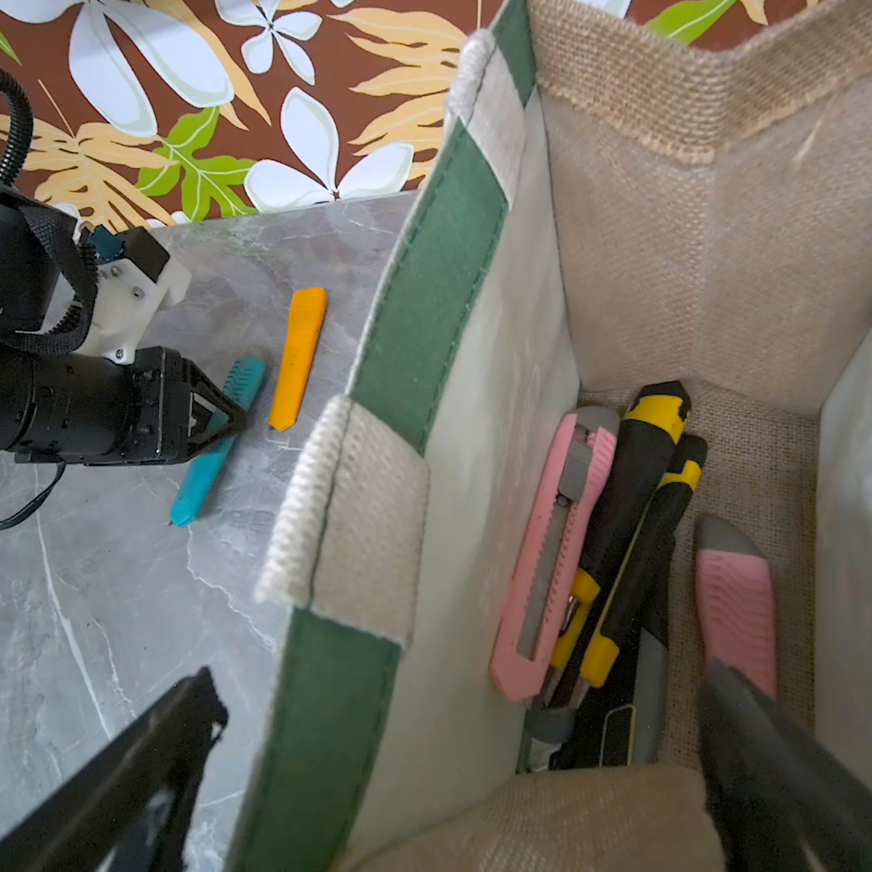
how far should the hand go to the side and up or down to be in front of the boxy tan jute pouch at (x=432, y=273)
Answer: 0.4 cm left / 5.6 cm up
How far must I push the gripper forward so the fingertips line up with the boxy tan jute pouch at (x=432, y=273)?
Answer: 8.0 cm
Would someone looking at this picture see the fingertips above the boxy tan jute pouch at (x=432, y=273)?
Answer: no
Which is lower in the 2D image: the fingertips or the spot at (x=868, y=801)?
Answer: the spot at (x=868, y=801)
